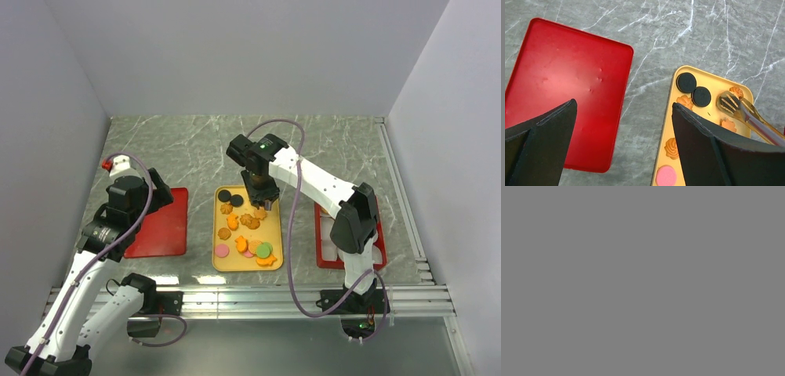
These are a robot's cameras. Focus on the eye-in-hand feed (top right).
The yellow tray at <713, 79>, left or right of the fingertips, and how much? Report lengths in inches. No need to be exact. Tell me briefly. From here, 8 inches to the right.
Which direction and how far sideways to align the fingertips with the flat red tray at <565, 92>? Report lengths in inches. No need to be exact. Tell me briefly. It's 5 inches to the left.
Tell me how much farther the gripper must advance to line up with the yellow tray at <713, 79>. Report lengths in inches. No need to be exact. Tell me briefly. The yellow tray at <713, 79>: 8 inches.
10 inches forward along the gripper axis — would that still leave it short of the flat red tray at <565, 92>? no
